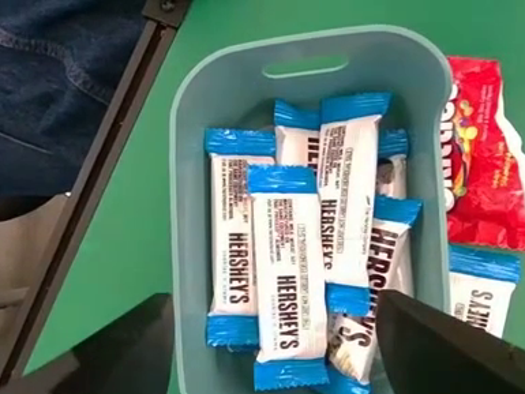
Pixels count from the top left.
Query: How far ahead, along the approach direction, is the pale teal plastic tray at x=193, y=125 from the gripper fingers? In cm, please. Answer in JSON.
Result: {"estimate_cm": 9.6}
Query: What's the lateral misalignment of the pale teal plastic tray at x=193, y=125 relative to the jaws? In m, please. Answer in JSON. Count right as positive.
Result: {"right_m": -0.026}
